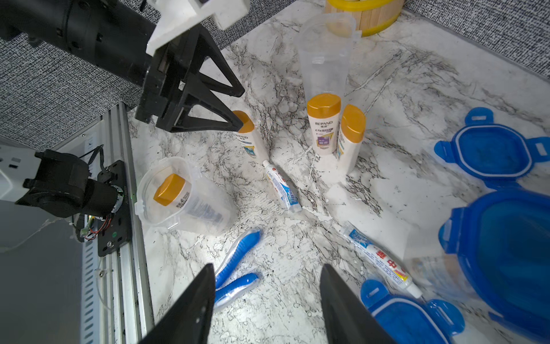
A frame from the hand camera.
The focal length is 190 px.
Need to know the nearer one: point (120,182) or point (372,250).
Pretty sure it's point (372,250).
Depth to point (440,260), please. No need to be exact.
Close to 0.16 meters.
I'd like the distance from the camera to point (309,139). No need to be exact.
That's 0.37 meters.
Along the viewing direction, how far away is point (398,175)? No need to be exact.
Around 0.30 meters.
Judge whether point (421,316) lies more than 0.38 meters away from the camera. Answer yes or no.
no
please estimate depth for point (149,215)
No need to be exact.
The depth is 0.23 meters.
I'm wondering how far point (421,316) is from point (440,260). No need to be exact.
That's roughly 0.12 meters.
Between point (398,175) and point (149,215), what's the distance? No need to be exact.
About 0.36 meters apart.
